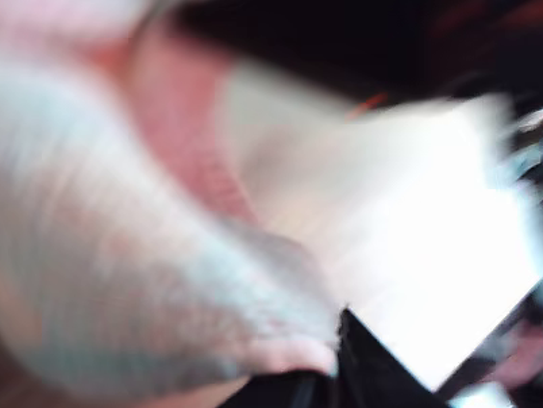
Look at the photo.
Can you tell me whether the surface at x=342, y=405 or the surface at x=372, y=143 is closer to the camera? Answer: surface at x=342, y=405
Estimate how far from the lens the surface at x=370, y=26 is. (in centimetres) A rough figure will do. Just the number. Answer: 18
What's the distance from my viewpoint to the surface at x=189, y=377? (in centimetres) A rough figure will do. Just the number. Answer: 10
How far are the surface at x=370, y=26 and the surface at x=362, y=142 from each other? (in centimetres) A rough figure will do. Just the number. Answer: 16
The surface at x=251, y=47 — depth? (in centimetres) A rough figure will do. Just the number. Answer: 19
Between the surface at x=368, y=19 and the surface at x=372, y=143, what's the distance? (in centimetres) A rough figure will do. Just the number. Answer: 17
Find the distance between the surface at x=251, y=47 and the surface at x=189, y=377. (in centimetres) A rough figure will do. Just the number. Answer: 11
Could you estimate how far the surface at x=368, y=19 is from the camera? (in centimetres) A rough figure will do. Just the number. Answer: 18
